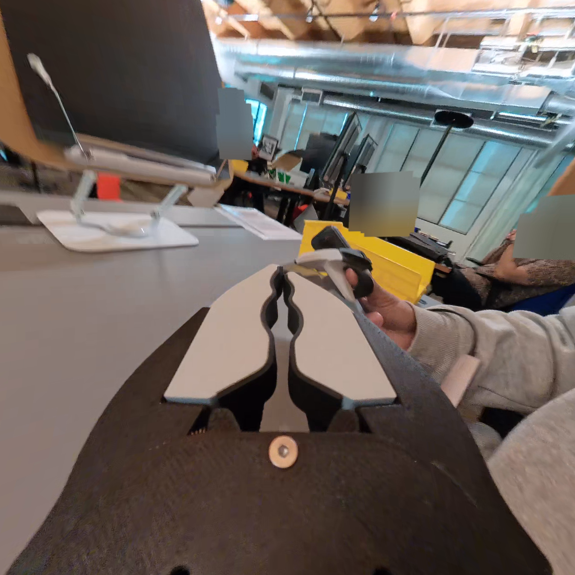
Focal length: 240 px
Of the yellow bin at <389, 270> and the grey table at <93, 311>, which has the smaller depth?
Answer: The grey table.
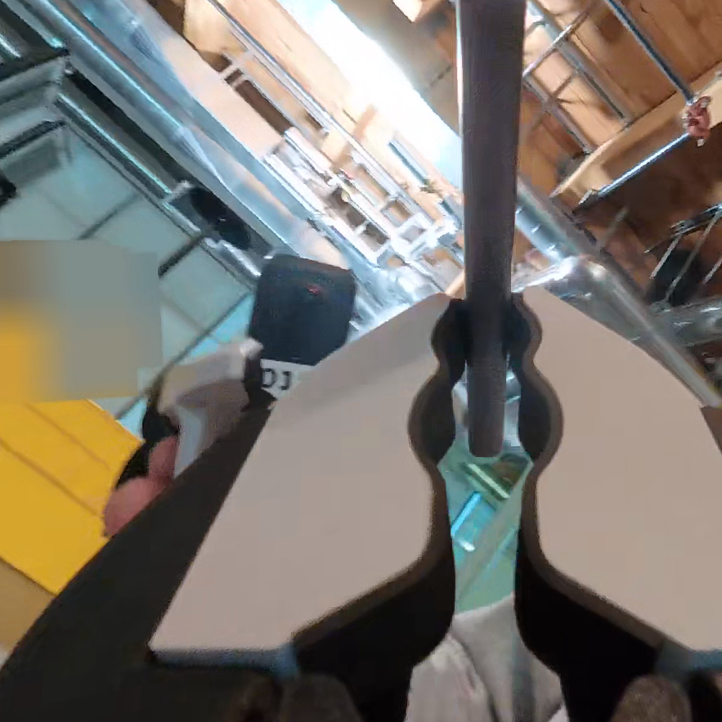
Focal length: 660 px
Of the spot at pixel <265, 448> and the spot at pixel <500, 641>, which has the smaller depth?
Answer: The spot at pixel <265, 448>.
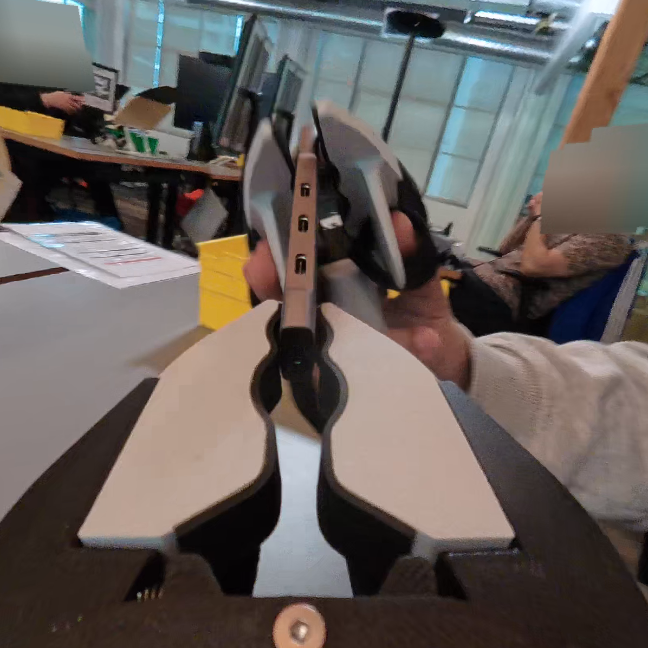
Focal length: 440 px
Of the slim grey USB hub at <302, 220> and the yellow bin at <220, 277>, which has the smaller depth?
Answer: The slim grey USB hub.
